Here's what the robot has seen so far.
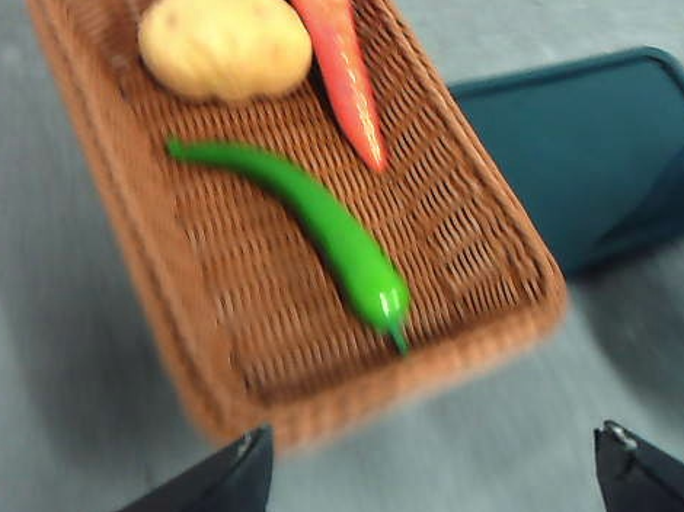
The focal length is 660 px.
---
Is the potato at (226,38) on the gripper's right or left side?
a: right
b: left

b

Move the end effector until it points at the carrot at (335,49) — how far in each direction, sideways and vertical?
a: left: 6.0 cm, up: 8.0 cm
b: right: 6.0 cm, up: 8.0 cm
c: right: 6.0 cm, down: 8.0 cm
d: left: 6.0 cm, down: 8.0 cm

a

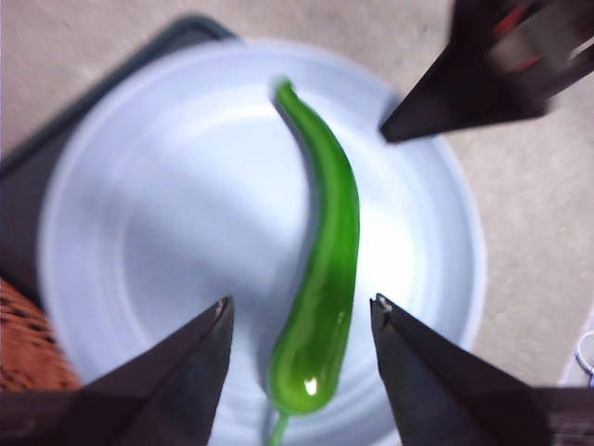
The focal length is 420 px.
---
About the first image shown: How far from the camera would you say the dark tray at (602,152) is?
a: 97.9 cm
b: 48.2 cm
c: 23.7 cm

b

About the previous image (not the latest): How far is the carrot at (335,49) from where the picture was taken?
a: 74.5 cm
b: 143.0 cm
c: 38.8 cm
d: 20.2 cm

c

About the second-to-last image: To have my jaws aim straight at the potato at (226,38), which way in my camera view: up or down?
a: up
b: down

a

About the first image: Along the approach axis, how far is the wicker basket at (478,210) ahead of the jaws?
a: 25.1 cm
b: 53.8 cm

a

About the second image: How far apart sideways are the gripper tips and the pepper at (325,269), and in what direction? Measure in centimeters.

Right: 1.1 cm

